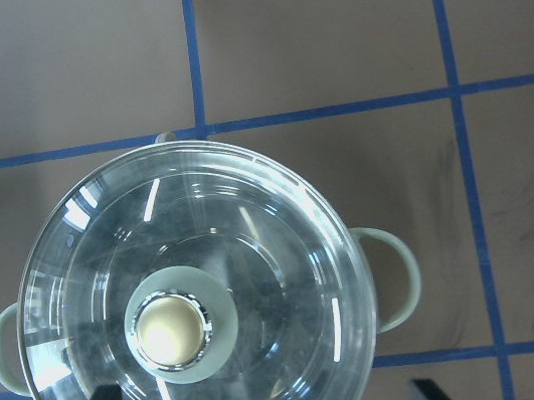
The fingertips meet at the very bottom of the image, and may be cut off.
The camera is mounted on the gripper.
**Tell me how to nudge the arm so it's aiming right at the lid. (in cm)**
3.3 left and 1.0 up

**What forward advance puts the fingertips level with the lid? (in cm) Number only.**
13.2

